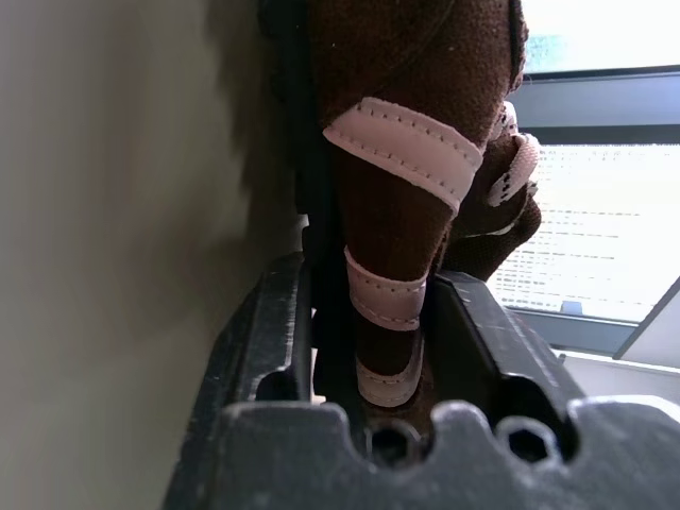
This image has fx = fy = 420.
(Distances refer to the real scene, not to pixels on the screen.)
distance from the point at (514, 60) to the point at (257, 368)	7 centimeters
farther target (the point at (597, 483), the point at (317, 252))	the point at (317, 252)
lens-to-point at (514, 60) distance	7 centimeters
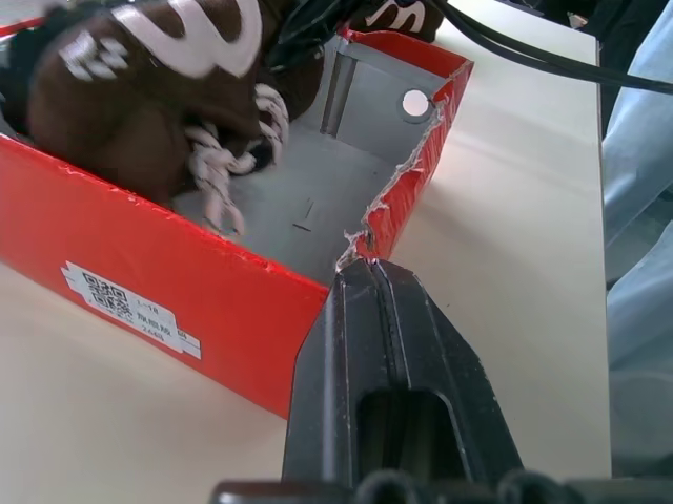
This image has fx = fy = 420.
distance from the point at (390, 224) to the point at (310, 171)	13 centimeters
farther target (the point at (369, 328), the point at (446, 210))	the point at (446, 210)
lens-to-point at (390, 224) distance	14 centimeters
